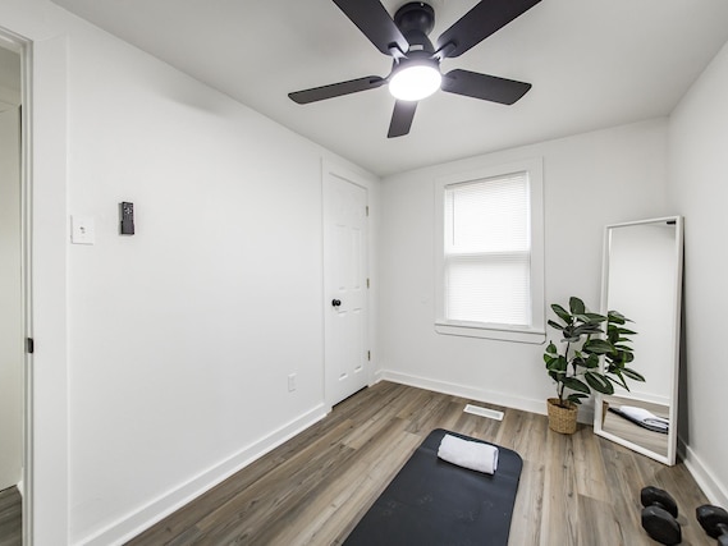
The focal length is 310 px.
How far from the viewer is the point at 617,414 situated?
7.76ft

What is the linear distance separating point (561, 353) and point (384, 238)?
2060 mm

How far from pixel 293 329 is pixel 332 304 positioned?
20.5 inches

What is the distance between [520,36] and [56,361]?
100 inches

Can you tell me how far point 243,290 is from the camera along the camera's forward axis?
2070 mm

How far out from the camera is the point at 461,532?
149cm

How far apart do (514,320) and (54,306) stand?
3176mm

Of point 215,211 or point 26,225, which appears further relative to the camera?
point 215,211

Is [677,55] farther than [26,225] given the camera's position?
Yes

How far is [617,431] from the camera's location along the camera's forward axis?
7.57 ft

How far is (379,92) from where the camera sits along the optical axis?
193cm

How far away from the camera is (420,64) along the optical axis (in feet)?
4.16

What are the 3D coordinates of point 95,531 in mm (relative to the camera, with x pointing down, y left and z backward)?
(1177, 1224, -1375)

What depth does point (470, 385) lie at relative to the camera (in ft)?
10.1

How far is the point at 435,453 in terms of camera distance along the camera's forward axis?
2142 mm

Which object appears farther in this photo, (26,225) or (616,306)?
(616,306)

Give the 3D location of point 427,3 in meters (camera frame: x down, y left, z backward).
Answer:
(-1.12, -0.27, -1.28)

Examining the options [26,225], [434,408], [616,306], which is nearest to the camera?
[26,225]

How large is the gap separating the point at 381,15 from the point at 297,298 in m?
1.91

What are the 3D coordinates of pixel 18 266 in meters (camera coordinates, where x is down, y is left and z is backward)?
(-0.04, 2.15, -1.88)

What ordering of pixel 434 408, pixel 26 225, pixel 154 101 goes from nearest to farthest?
pixel 26 225
pixel 154 101
pixel 434 408

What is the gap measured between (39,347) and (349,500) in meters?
1.65

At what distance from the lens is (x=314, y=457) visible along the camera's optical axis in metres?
2.12
